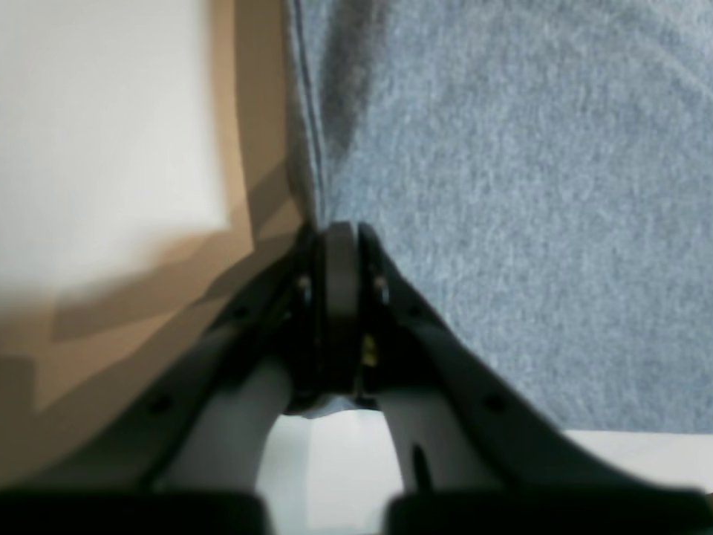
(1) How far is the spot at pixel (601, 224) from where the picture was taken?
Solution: Roughly 16.2 cm.
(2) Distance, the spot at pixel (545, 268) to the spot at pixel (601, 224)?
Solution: Roughly 3.2 cm.
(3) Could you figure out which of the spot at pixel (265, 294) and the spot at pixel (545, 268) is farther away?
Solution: I'd go with the spot at pixel (545, 268).
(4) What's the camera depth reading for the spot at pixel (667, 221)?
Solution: 17.4 cm.
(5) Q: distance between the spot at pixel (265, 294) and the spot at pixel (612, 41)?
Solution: Just about 16.9 cm.
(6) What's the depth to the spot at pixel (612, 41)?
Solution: That's 16.3 cm.
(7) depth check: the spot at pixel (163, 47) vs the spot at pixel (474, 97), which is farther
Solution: The spot at pixel (474, 97) is the farther one.
